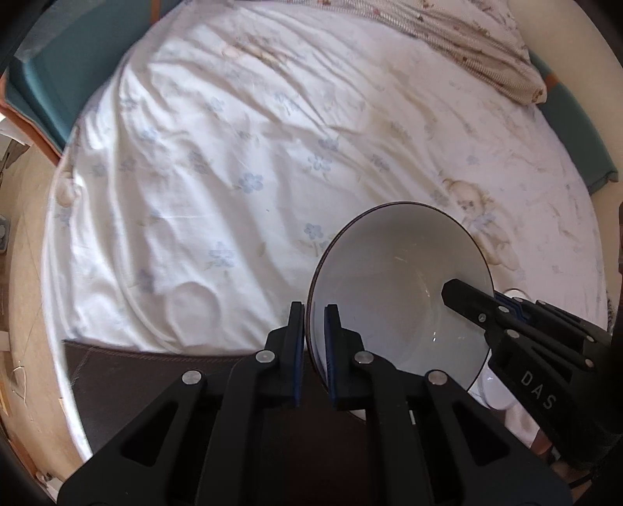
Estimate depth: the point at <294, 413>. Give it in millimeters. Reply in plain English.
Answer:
I'd say 156 millimeters.
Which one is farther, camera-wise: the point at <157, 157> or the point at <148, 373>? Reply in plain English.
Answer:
Looks like the point at <157, 157>.
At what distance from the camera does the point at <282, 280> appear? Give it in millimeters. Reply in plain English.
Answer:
Approximately 186 millimeters.
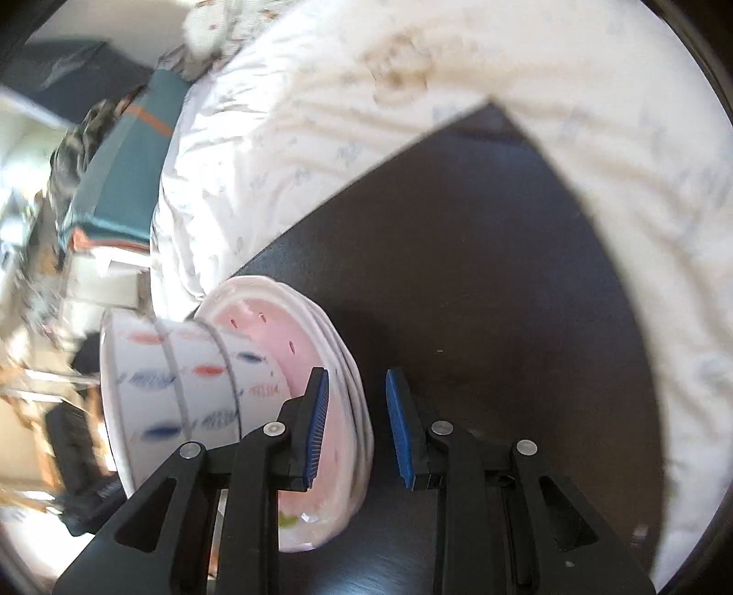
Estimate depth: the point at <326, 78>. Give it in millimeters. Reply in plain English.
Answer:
I'd say 237 millimeters.
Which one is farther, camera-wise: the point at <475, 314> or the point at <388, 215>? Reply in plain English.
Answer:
Looks like the point at <388, 215>.
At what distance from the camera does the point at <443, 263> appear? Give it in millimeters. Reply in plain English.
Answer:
Approximately 150 millimeters.
